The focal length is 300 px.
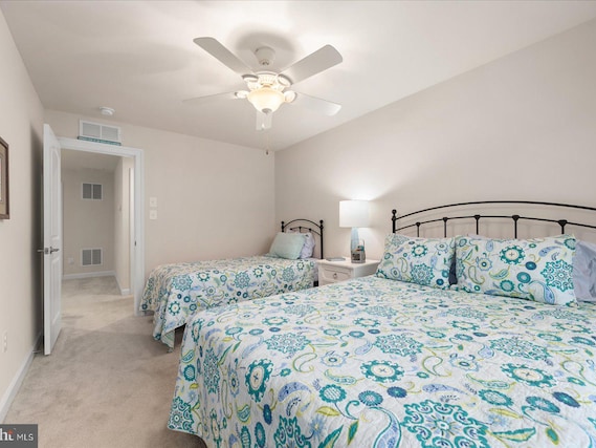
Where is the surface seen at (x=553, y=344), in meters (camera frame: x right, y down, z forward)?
(1.00, 0.47, 1.16)

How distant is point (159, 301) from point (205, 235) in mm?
1485

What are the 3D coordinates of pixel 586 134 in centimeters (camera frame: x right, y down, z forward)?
(190, -59, 194)

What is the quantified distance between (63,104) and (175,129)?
1.18 metres

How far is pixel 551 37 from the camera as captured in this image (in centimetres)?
208

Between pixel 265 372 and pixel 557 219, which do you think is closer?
pixel 265 372

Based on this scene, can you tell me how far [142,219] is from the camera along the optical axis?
3.87m

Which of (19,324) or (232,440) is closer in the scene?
(232,440)

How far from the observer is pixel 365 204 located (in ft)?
10.8

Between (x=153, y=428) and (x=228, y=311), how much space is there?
33.8 inches

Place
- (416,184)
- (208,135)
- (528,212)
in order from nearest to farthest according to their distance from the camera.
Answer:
(528,212), (416,184), (208,135)

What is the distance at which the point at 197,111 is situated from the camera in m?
3.37

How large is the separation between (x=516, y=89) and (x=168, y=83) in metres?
2.88

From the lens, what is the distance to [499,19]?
1.89 m

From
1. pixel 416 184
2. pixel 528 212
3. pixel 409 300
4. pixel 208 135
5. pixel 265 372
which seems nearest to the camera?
pixel 265 372

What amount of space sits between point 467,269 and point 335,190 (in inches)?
83.9

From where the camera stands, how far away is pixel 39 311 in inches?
120

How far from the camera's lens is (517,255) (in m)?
1.83

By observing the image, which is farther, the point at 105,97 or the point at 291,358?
the point at 105,97

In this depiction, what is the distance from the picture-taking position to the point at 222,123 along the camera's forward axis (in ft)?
12.3

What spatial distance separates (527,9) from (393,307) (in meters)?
2.00

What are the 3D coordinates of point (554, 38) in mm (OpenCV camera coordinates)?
(1793, -1296, 2066)

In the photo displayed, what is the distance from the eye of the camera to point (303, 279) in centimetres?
360
